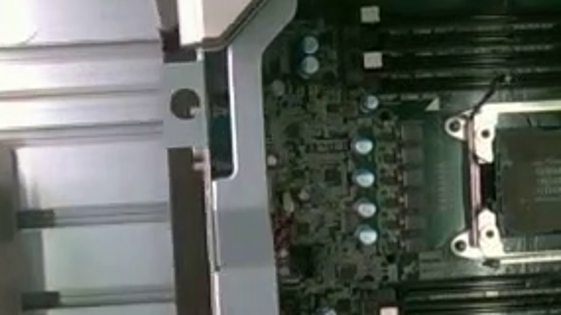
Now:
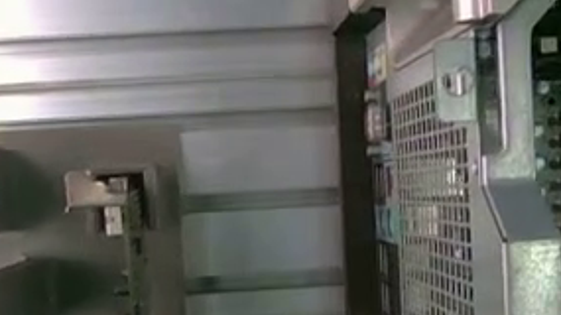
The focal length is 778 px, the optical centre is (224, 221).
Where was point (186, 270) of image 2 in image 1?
[21, 286]
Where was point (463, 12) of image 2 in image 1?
[185, 35]
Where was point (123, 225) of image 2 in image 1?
out of view
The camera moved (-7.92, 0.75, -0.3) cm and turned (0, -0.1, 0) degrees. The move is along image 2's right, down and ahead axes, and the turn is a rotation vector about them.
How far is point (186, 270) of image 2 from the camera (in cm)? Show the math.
In image 1: (21, 286)
Lens distortion: small
Corrected for the turn = (21, 286) rotated by (0, 0.1, 0) degrees = (22, 286)
Shift in x = 22 - 186 = -164 px
Pixels from centre = 22 - 224 = -202 px
Depth = (focal length * move right - pixels from centre * move ahead) / shift = (778 * (-7.92) - (-202) * (-0.3)) / (-164) = (-6161.76 - 60.6) / (-164) = -6222.36 / (-164) = 37.9 cm
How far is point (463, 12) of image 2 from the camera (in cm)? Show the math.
In image 1: (185, 35)
Lens distortion: small
Corrected for the turn = (185, 35) rotated by (0, 0.1, 0) degrees = (186, 35)
Shift in x = 186 - 463 = -277 px
Pixels from centre = 186 - 224 = -38 px
Depth = (focal length * move right - pixels from centre * move ahead) / shift = (778 * (-7.92) - (-38) * (-0.3)) / (-277) = (-6161.76 - 11.4) / (-277) = -6173.16 / (-277) = 22.3 cm
